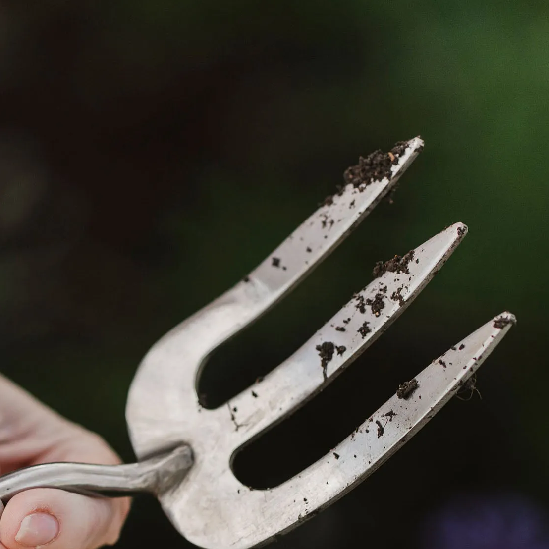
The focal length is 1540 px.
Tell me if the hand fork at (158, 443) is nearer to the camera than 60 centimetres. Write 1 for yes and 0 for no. 1
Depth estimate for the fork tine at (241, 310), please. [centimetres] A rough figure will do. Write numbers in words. Forty-one centimetres.
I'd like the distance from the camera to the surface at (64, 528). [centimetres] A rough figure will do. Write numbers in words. Thirty-eight centimetres.
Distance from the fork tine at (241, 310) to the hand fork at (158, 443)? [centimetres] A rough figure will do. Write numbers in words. Four centimetres.
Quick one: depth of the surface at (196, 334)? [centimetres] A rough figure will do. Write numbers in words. Forty-two centimetres.
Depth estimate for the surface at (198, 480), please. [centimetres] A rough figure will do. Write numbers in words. Forty centimetres.
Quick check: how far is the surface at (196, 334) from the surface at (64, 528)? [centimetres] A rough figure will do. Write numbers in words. Seven centimetres.
